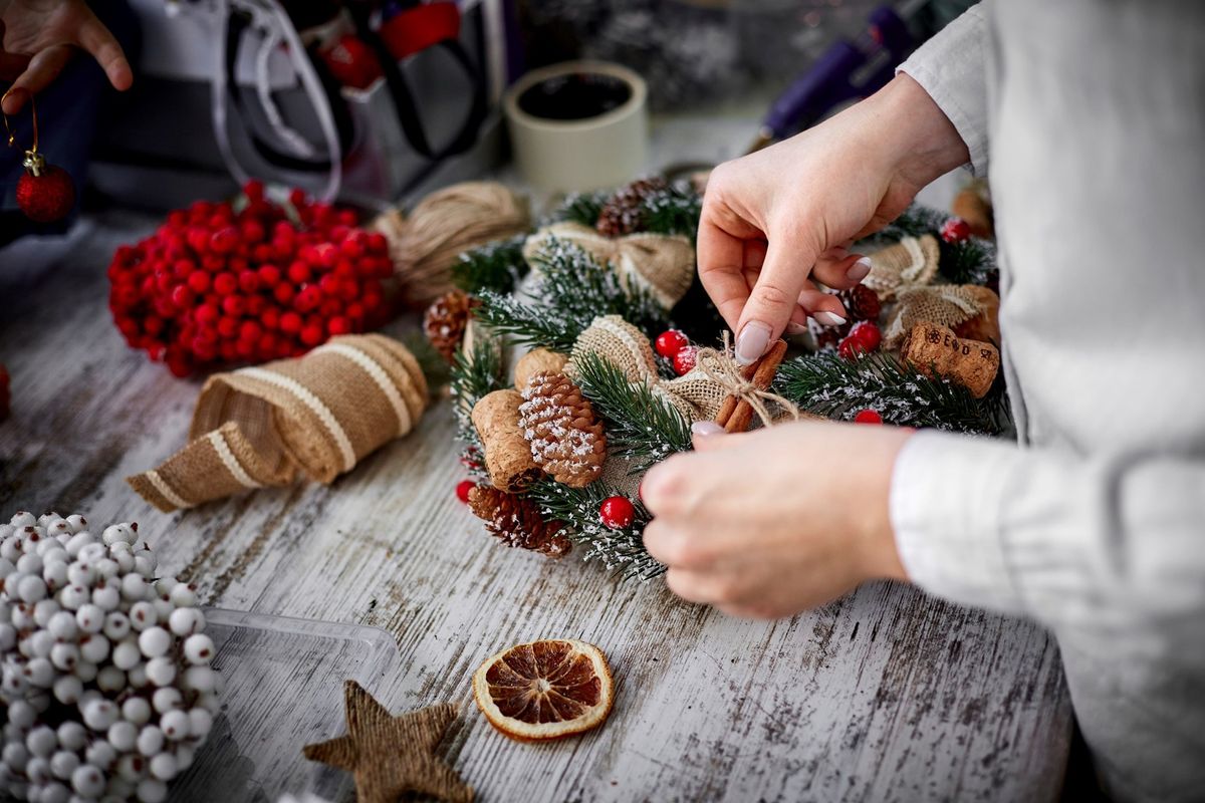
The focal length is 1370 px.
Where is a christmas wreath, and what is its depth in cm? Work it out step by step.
Position in the image: (675, 366)
Edges: (453, 395), (993, 313)
Apparent size = √((993 − 453)² + (395 − 313)²) = 546 px
True size ≈ 22.7 cm
Depth = focal length × true size / apparent size = 1370 × 22.7 / 546 = 57.0 cm
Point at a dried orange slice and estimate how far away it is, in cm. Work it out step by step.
Position in the image: (544, 689)
Edges: (472, 695), (613, 684)
Apparent size = √((613 − 472)² + (695 − 684)²) = 141 px
True size ≈ 5.3 cm
Depth = focal length × true size / apparent size = 1370 × 5.3 / 141 = 51.5 cm
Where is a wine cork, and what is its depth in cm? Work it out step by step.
Position in the image: (505, 441)
Edges: (492, 392), (517, 490)
Apparent size = √((517 − 492)² + (490 − 392)²) = 101 px
True size ≈ 4.0 cm
Depth = focal length × true size / apparent size = 1370 × 4.0 / 101 = 54.3 cm
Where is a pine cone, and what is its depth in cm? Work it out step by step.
Position in the image: (561, 430)
Edges: (536, 373), (586, 484)
Apparent size = √((586 − 536)² + (484 − 373)²) = 122 px
True size ≈ 4.8 cm
Depth = focal length × true size / apparent size = 1370 × 4.8 / 122 = 53.9 cm
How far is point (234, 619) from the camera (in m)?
0.56
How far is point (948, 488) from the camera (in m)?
0.42
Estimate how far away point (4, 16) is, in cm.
56.5
